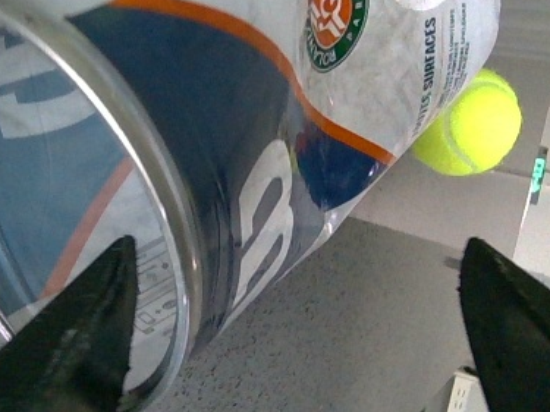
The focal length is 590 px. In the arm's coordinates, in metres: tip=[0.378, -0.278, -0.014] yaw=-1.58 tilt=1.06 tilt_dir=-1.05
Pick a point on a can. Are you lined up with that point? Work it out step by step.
Can: pixel (248, 6)
Where the gripper would land if it went straight down: (235, 251)
Error right in the image ≈ 0.005 m
Error up in the image ≈ 0.045 m
Image right, in the arm's axes = (cos(yaw), sin(yaw)) = (cos(-1.58), sin(-1.58)) = (-0.009, -1.000)
Image up, in the arm's axes = (-sin(yaw), cos(yaw)) = (1.000, -0.009)
Move = error right × image right + error up × image up = 0.005 × (-0.009, -1.000) + 0.045 × (1.000, -0.009) = (0.045, -0.005) m
Target = tip + move = (0.378, -0.278) + (0.045, -0.005) = (0.423, -0.283) m
Length of the move = √(0.045² + (-0.005)²) = 0.045 m
Lined up (within 0.02 m)? 0.045 ≥ 0.02, so no
